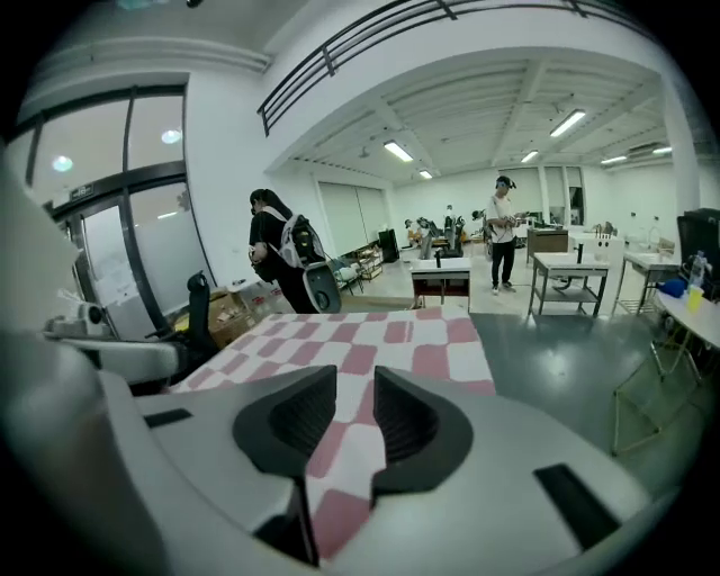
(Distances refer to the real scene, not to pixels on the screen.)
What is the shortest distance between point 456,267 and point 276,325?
1.557 meters

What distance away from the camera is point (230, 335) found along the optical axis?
1464 mm

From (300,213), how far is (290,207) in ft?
0.782

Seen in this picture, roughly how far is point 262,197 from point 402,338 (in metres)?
1.549

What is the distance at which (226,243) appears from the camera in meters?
2.003

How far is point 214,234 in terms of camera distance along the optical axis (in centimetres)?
185.2

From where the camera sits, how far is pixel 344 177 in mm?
3956

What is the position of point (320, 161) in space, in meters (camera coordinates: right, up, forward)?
(-0.809, 2.605, 3.113)

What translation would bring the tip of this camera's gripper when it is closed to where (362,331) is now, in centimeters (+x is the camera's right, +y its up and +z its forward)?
(1.9, -6.6, 30.8)

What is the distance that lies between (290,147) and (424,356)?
9.097 feet

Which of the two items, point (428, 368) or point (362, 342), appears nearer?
point (428, 368)

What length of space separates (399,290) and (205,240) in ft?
10.710

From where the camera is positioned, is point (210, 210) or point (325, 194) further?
point (325, 194)

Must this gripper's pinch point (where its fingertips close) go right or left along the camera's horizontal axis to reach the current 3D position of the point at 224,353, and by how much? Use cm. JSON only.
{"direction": "left", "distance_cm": 41.6}

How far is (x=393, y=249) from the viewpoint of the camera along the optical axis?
5384 mm

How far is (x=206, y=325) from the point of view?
3.691 ft

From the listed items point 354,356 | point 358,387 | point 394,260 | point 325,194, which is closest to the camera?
point 358,387

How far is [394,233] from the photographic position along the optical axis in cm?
522.2

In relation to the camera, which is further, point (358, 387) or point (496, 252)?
point (496, 252)

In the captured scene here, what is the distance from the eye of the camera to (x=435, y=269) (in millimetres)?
1553

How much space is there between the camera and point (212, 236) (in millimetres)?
1830

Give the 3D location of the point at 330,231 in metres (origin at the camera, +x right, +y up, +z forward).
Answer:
(-0.625, 1.177, 3.678)

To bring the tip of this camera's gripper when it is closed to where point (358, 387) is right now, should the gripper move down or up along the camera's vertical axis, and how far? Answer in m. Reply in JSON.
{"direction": "down", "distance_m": 0.121}

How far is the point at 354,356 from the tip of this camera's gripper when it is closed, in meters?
0.249

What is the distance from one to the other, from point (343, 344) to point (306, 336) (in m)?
0.125

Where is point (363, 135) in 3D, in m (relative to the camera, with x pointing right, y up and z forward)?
(0.101, 2.573, 2.393)

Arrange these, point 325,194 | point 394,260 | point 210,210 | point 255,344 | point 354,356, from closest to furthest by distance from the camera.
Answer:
point 354,356
point 255,344
point 210,210
point 325,194
point 394,260
